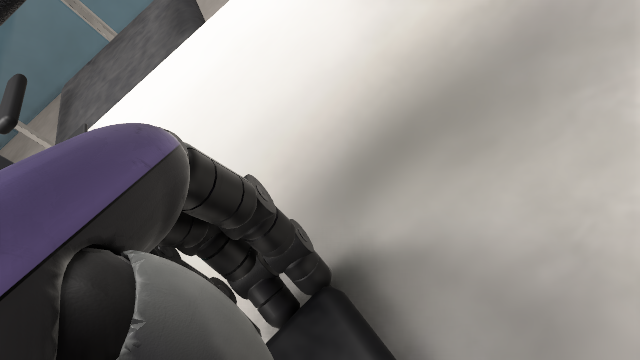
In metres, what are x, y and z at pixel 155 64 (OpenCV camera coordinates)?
(-0.410, -0.288, 1.258)

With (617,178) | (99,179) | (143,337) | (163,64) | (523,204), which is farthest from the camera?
(163,64)

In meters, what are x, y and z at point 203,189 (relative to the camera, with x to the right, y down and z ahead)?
(-0.053, 0.004, 0.231)

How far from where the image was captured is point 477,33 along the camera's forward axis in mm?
391

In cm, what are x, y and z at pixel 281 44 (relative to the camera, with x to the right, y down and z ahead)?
(-4.3, -15.0, 56.0)

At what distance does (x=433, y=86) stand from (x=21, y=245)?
0.329 metres

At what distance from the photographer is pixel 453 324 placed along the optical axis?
0.278 meters

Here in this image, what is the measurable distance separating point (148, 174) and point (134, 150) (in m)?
0.010

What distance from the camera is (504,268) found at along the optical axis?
27.8 cm

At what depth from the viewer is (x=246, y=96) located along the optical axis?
542 mm

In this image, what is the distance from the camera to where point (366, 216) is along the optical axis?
35.5 cm

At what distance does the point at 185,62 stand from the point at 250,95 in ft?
0.644

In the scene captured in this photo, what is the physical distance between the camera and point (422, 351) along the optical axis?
0.917 ft

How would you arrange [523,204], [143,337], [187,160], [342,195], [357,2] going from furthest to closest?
1. [357,2]
2. [342,195]
3. [523,204]
4. [187,160]
5. [143,337]

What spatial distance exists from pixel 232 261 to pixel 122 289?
189 mm

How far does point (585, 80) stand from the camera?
31.3 cm

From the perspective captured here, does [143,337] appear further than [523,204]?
No

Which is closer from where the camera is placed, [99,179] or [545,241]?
[99,179]

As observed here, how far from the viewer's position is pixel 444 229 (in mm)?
314

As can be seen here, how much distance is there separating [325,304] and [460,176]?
12.0 centimetres

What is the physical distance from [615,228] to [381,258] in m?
0.134

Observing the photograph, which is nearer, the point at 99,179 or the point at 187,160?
the point at 99,179

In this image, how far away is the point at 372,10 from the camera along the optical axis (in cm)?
49.2
